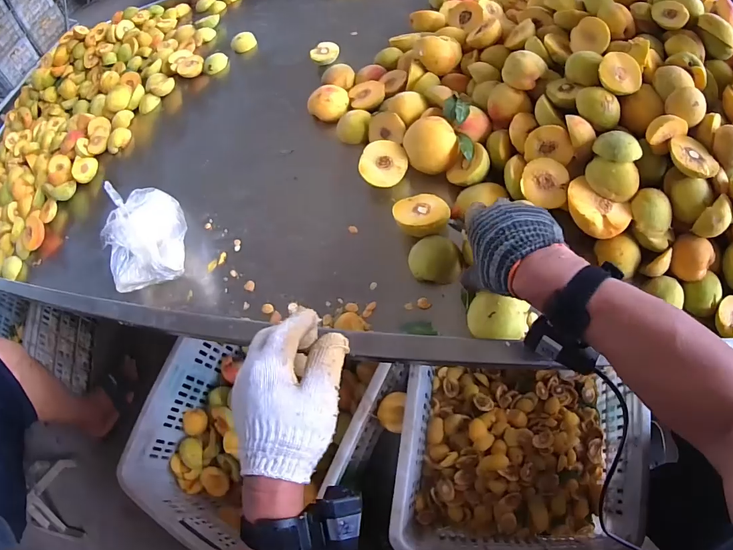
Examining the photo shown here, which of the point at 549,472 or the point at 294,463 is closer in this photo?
the point at 294,463

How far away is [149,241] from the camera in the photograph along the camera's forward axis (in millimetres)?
496

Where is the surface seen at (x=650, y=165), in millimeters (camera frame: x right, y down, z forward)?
(337, -132, 395)

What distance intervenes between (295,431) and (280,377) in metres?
0.04

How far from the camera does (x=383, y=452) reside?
720 mm

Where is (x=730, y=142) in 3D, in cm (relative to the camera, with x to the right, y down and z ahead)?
(42.0, -15.5, 32.2)

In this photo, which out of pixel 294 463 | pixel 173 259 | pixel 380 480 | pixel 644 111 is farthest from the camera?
pixel 380 480

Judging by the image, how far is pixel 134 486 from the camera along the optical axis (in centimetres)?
55.8

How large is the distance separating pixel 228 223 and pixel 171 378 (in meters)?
0.29

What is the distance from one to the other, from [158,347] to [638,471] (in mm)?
1075

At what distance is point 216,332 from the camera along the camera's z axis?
1.459 ft

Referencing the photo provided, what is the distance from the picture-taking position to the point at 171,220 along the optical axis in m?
0.55

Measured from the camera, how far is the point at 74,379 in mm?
924

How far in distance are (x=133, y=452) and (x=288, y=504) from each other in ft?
1.65

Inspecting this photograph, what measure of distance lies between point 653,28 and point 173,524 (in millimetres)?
1065

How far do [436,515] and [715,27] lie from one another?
86.4cm

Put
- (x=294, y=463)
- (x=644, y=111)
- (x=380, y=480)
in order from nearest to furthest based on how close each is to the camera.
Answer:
(x=294, y=463) < (x=644, y=111) < (x=380, y=480)

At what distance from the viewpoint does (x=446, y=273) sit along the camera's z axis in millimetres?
466

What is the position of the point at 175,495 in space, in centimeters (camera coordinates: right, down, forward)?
(-37.8, 41.7, 64.6)

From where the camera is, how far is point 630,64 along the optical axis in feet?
1.25

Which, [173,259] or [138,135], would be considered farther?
[138,135]

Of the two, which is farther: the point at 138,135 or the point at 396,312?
the point at 138,135

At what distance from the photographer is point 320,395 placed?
29.5 centimetres
